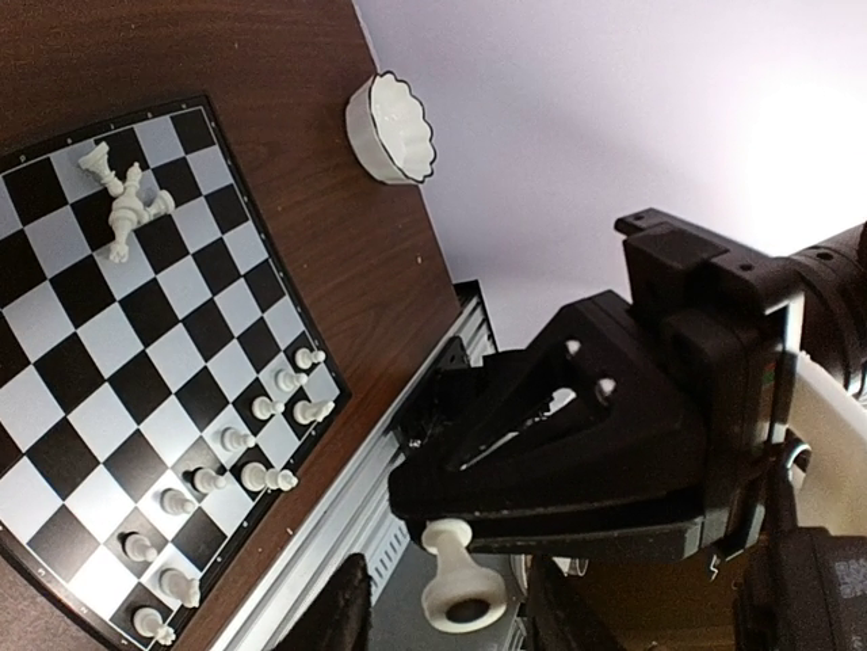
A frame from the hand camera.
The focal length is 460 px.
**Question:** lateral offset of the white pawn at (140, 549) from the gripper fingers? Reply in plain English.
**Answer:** I'd say 0.169 meters left.

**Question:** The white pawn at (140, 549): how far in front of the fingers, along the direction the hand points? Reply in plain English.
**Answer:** 0.063 meters forward.

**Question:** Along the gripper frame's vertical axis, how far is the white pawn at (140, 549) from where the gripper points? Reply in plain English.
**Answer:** Just 0.098 meters down.

